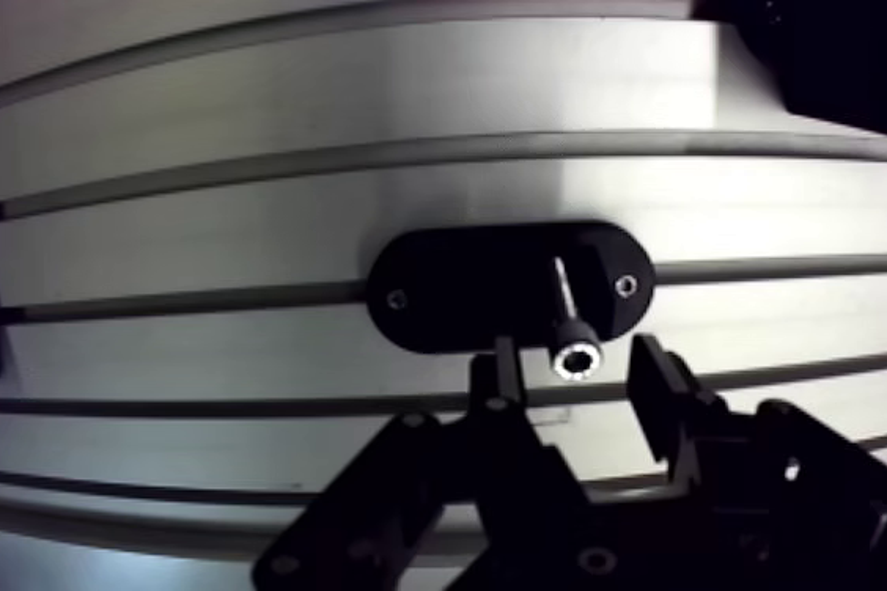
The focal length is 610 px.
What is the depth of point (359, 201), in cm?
21.1
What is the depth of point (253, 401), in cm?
24.8
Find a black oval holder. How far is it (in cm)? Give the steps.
Location: (450, 291)
Edges: (366, 295), (655, 279)
Span in pixels = √((655 - 366)² + (295 - 279)²) = 289 px
Real span ≈ 10.4 cm
Depth = focal length × real span / span in pixels = 610 × 10.4 / 289 = 22.0 cm
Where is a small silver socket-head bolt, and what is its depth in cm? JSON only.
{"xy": [574, 354], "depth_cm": 18.0}
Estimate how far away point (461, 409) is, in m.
0.245
